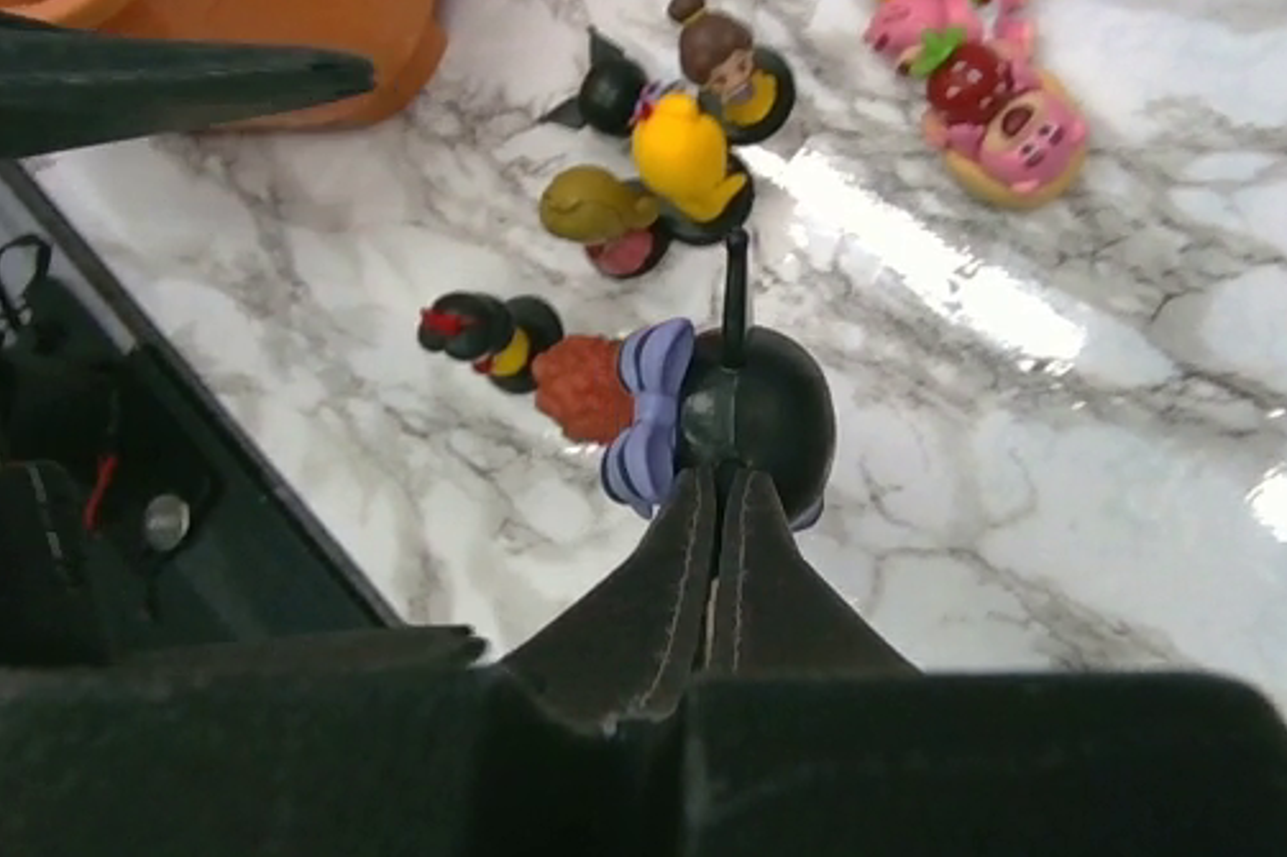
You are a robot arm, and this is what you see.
the yellow toy at x=679, y=144 how wide -> 0.036 m
If I'm looking through this camera, how far away is the brown-haired figurine at x=748, y=80? -> 0.416 m
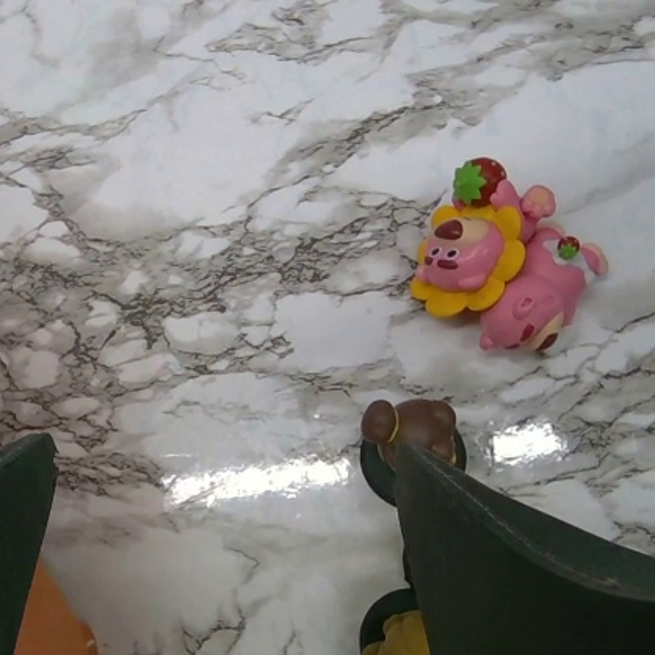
the strawberry at x=480, y=176 how wide -> 0.019 m
If I'm looking through this camera, how far away is the strawberry at x=480, y=176? -> 0.261 m
